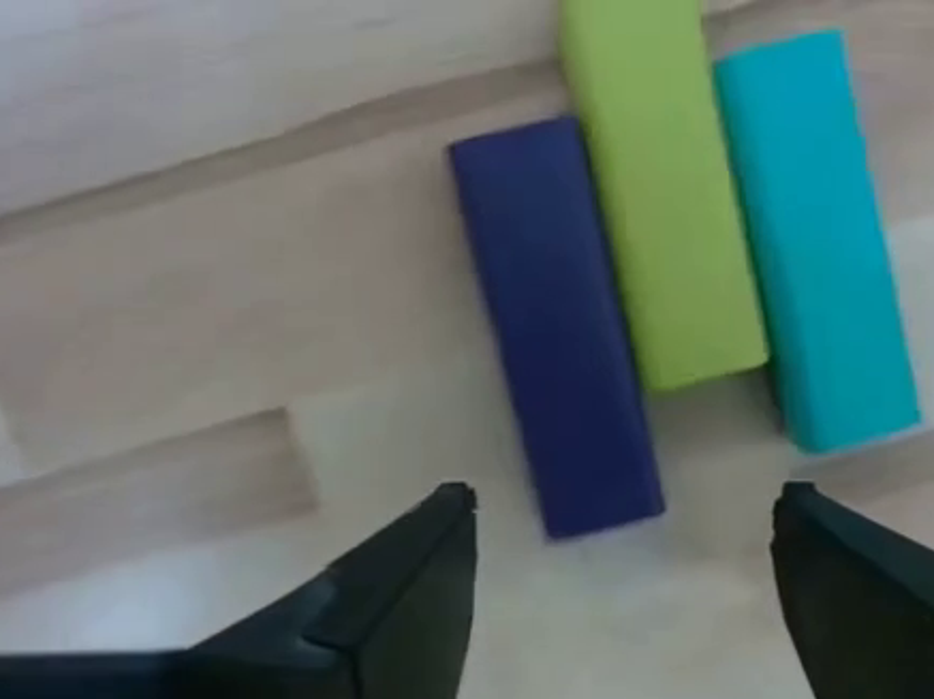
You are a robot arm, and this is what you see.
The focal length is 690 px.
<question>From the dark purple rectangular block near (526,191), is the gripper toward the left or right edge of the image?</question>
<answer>right</answer>
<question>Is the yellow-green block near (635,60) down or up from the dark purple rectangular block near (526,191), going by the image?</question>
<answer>up</answer>
